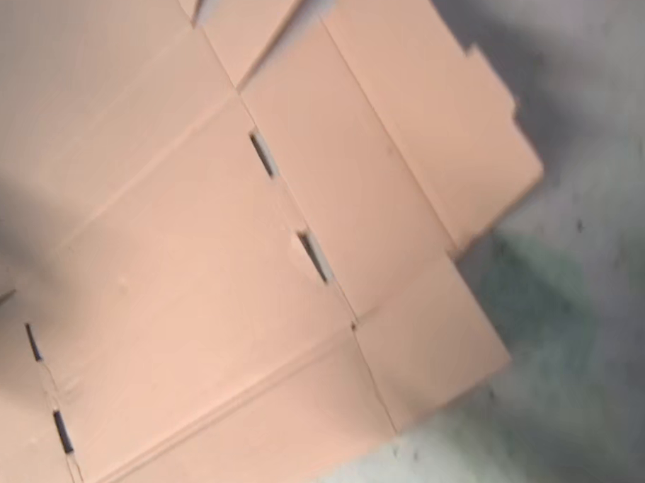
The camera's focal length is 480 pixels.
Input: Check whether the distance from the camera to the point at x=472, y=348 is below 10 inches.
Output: yes
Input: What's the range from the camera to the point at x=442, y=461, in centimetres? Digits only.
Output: 15.5
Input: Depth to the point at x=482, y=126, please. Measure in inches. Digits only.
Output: 6.0
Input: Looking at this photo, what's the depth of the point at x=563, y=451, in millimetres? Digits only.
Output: 145
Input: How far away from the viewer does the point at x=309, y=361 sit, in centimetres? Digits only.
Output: 17.5
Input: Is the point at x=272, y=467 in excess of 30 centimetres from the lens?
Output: no
